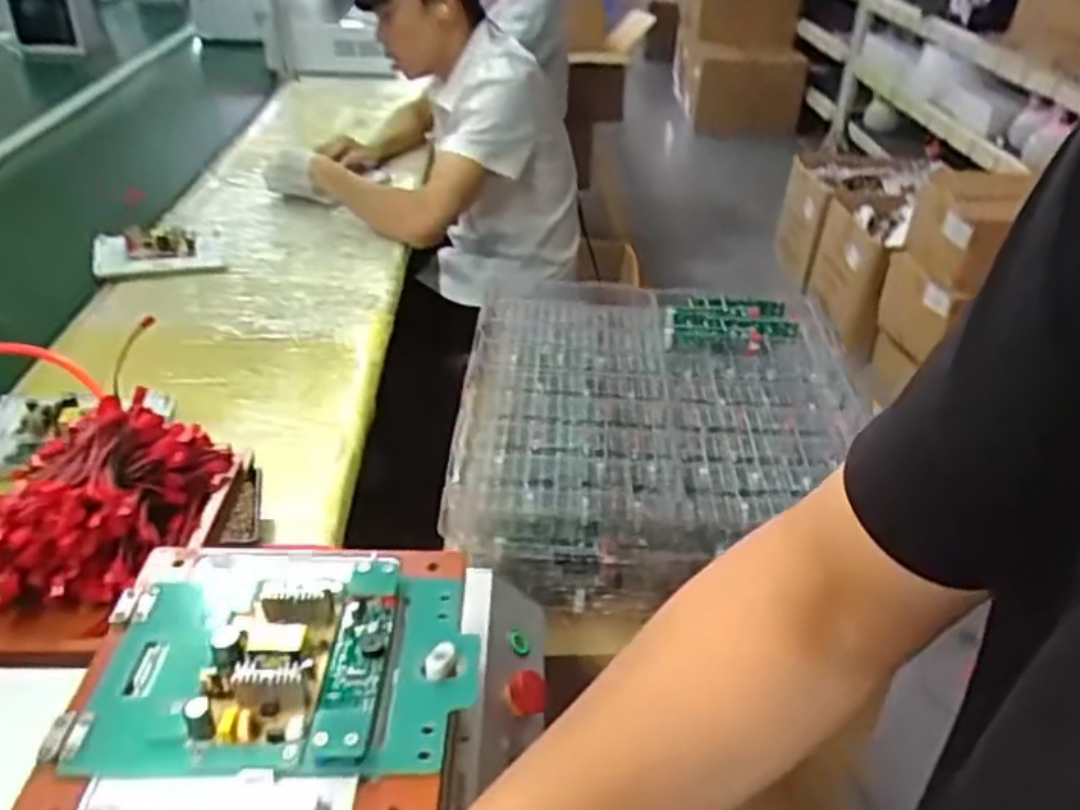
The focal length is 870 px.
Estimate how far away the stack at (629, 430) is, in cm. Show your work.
Opposite edges: (458, 416), (870, 416)
Real size ~ 40.6 cm
Apparent size = 870 - 458 = 412 px
Distance from the camera = focal length * real size / apparent size = 870 * 40.6 / 412 = 85.7 cm
